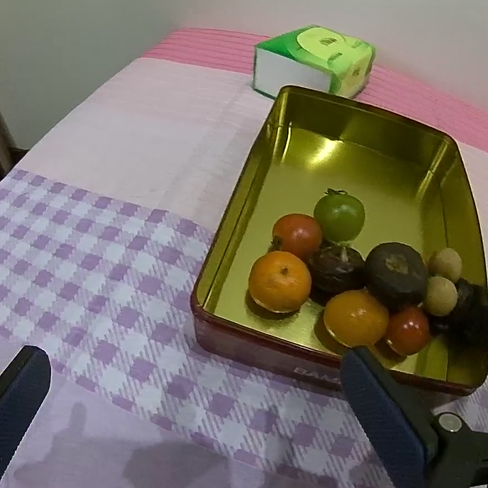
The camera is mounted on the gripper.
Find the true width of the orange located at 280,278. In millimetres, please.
about 37 mm
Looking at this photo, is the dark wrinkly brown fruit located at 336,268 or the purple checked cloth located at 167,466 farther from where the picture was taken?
the dark wrinkly brown fruit
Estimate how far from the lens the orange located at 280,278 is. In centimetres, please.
about 19.6 cm
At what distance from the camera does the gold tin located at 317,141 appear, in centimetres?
about 30.8 cm
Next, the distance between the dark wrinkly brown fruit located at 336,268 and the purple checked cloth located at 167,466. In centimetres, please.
about 15.2 cm
